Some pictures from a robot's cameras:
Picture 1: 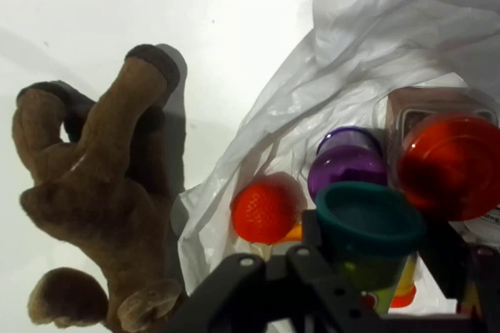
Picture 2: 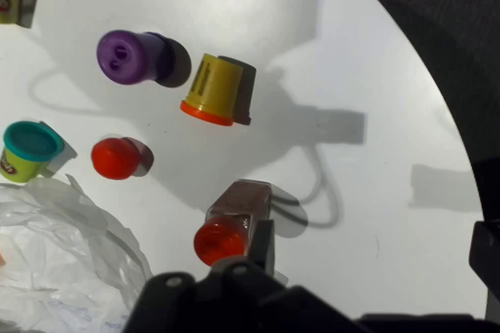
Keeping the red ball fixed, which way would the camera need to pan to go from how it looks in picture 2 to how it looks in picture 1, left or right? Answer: Left
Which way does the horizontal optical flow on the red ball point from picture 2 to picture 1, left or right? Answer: Right
